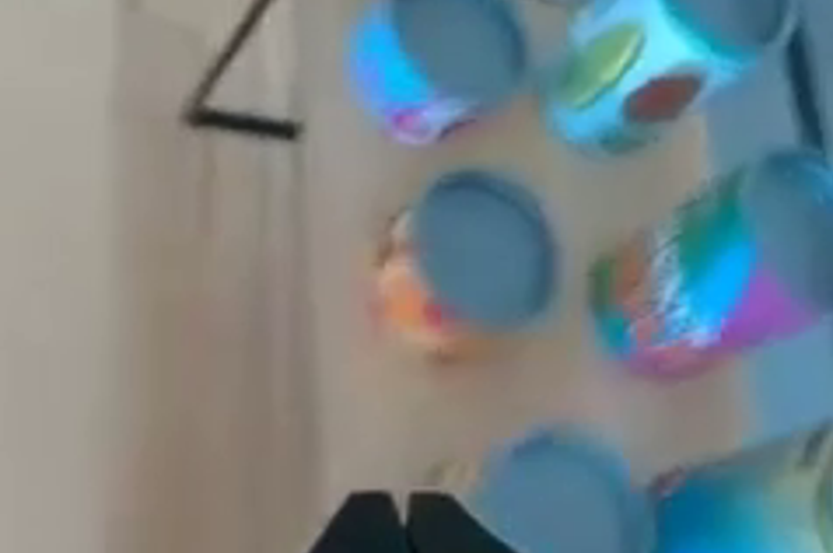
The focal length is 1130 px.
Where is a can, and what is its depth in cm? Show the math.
Pixel: (750, 267)
Endpoints: (693, 197), (760, 340)
Span in pixels = sqrt((760 - 693)**2 + (340 - 197)**2) = 158 px
Physical span ~ 5.7 cm
Depth = focal length * physical span / span in pixels = 1130 * 5.7 / 158 = 40.8 cm
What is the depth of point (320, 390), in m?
0.404
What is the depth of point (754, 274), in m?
0.389
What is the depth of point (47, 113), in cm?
56.3
